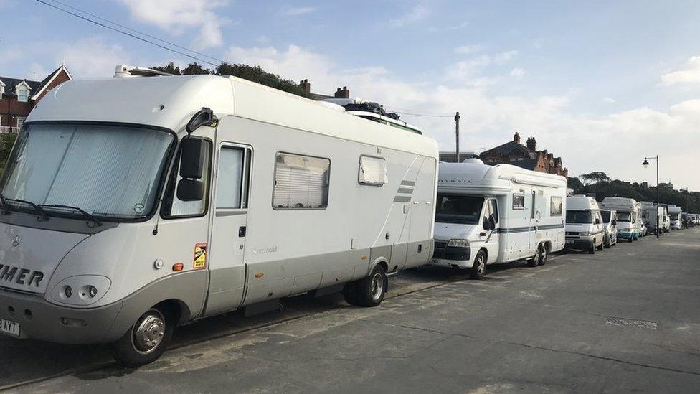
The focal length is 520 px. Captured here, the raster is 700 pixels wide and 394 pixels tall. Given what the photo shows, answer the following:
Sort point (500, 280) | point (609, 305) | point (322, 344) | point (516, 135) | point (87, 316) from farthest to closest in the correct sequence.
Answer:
point (516, 135) > point (500, 280) > point (609, 305) > point (322, 344) > point (87, 316)

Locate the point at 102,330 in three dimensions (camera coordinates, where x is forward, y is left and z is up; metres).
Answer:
(4.86, 2.30, -1.24)

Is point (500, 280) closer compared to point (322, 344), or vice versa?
point (322, 344)

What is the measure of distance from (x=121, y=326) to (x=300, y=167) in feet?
10.2

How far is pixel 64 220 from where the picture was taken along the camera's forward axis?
5012 millimetres

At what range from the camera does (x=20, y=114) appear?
4794cm

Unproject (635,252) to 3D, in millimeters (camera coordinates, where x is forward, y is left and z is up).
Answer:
(24953, -13646, -2637)

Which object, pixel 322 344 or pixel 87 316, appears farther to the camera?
pixel 322 344

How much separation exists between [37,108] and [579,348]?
740 centimetres

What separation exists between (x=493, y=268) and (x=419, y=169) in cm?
754

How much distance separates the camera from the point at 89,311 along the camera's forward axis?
15.5 feet

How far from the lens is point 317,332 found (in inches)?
289

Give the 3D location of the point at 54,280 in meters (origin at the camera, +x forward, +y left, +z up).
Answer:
(4.79, 2.70, -0.77)

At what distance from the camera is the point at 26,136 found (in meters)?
5.82

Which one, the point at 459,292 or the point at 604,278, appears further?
the point at 604,278

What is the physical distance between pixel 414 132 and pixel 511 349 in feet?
16.3

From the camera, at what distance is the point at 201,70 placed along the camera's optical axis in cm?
3152

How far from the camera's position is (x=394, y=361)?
242 inches

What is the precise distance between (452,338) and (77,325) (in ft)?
15.5

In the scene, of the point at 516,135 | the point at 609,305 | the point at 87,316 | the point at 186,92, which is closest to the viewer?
the point at 87,316

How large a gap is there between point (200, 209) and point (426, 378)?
3029 millimetres

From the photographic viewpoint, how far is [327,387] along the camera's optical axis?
17.1 feet

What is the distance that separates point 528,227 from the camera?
16.0 m
